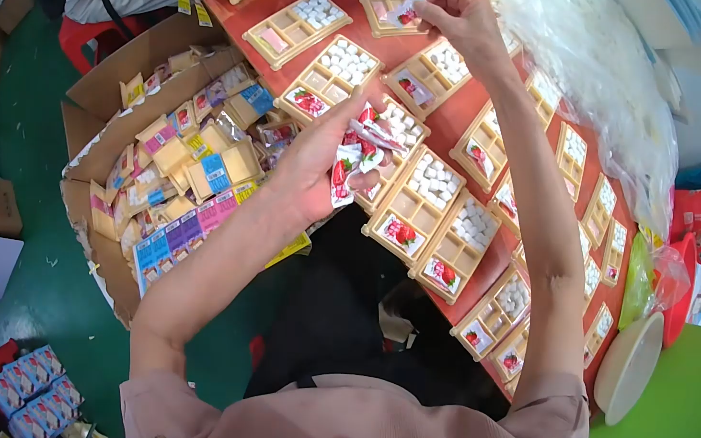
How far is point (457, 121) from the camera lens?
14.70 inches

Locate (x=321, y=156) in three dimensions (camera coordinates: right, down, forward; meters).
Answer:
(-0.024, -0.051, 0.237)

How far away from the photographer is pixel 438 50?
1.187ft

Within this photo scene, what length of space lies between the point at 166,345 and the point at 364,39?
45.5cm

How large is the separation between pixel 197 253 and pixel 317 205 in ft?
0.409

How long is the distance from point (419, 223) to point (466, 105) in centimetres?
18.2

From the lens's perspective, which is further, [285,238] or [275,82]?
[275,82]

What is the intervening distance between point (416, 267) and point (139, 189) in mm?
561

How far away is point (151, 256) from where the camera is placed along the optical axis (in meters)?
0.468

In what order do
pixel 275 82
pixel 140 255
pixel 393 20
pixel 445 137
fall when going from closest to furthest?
pixel 393 20
pixel 275 82
pixel 445 137
pixel 140 255

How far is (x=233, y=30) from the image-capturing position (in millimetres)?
328

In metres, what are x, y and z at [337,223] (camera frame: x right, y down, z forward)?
(-0.023, 0.008, 0.518)

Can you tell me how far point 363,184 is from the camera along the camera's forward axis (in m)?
0.270

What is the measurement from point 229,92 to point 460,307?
52.4cm

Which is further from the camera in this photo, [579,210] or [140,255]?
[140,255]

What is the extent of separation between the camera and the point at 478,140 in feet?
1.213

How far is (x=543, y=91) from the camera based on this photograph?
39.1 cm

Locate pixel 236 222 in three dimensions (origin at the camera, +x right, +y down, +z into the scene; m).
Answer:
(-0.100, 0.004, 0.244)

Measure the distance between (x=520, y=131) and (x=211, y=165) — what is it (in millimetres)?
482

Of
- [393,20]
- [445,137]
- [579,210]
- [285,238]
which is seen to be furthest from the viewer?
[579,210]

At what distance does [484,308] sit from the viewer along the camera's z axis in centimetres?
36.6

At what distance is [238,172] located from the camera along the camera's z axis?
50.0 cm

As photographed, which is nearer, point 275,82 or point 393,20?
point 393,20
